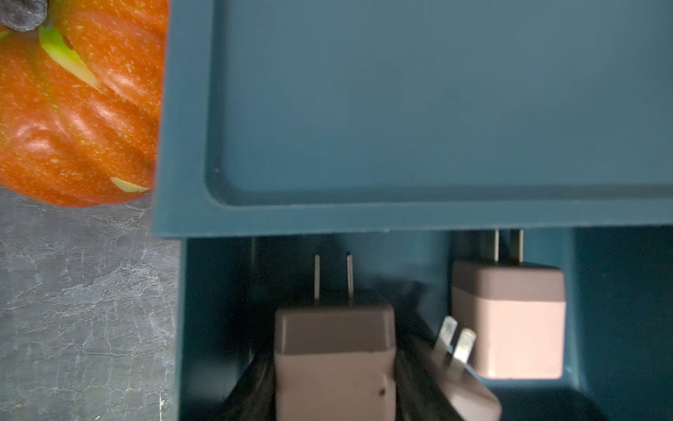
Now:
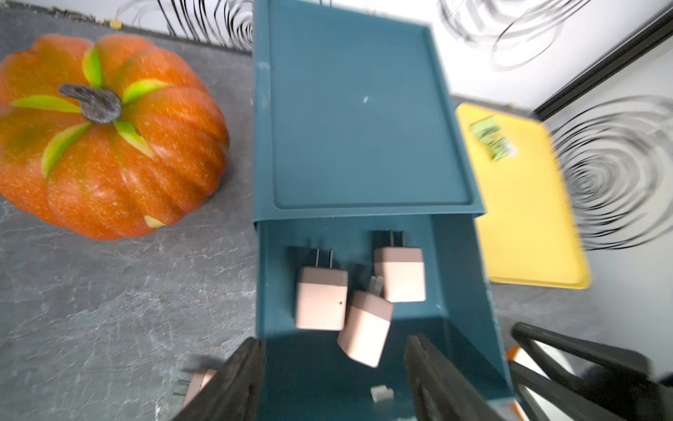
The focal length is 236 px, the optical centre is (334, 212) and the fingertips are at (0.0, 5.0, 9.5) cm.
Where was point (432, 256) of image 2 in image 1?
[571, 278]
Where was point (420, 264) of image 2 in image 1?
[559, 306]
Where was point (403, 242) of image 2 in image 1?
[521, 251]
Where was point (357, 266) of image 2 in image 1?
[415, 286]
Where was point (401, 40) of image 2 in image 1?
out of view
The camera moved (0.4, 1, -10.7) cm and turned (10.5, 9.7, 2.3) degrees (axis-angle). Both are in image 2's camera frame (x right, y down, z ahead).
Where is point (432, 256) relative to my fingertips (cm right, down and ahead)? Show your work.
Same point in image 1: (571, 278)
Lens distortion: small
Corrected for the turn = (571, 278) rotated by (-10.5, -9.7, -2.3) degrees = (516, 306)
Shift in x = 516 - 432 = 84 px
Pixels from centre = 516 - 334 = 182 px
Depth = (focal length * move right - pixels from centre * move ahead) / shift = (236 * 0.4 - 182 * (-10.7)) / 84 = (94.4 - (-1947.4)) / 84 = 2041.8 / 84 = 24.3 cm
Right of the camera ≈ 10.2 cm
Down from the camera ≈ 4.2 cm
Offset = (right, down, depth) - fingertips = (10.2, 4.2, 24.3) - (0.0, 5.0, 9.5) = (10.2, -0.8, 14.8) cm
Between the fingers? no
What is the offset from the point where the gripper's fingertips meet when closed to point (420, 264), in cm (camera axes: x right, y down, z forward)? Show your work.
Same point in image 1: (559, 306)
Lens distortion: small
Corrected for the turn = (559, 306) rotated by (-10.5, -9.7, -2.3) degrees = (511, 335)
Shift in x = 511 - 420 = 91 px
Pixels from centre = 511 - 334 = 177 px
Depth = (focal length * move right - pixels from centre * move ahead) / shift = (236 * 0.4 - 177 * (-10.7)) / 91 = (94.4 - (-1893.9)) / 91 = 1988.3 / 91 = 21.8 cm
Right of the camera ≈ 8.0 cm
Down from the camera ≈ 4.5 cm
Offset = (right, down, depth) - fingertips = (8.0, 4.5, 21.8) - (0.0, 5.0, 9.5) = (8.0, -0.5, 12.3) cm
Between the fingers? no
